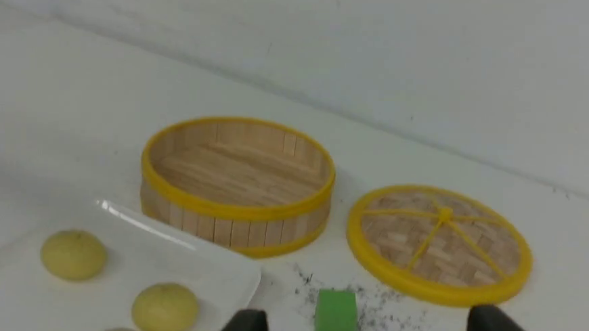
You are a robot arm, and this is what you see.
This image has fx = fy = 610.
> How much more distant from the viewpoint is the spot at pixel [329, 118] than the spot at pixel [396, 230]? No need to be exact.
~0.31 metres.
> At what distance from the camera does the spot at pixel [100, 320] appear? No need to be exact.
~0.56 metres.
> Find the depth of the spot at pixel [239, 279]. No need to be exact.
~0.61 metres.
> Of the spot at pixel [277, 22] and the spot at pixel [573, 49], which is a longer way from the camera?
The spot at pixel [277, 22].
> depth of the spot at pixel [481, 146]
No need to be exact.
~0.91 metres.
